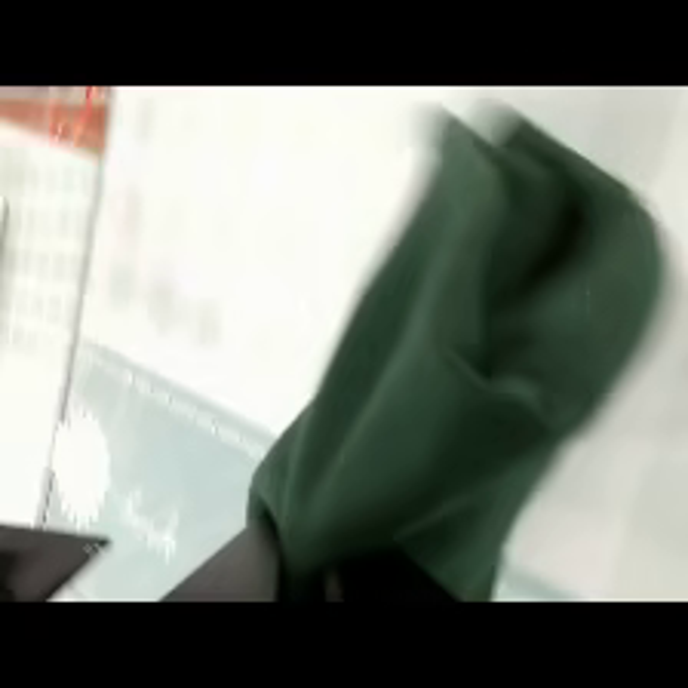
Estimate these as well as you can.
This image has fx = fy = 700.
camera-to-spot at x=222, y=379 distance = 583 millimetres
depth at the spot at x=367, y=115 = 453 millimetres
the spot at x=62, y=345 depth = 808 millimetres
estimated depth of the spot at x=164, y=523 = 649 millimetres
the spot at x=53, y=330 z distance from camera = 828 millimetres
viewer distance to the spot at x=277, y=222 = 526 millimetres
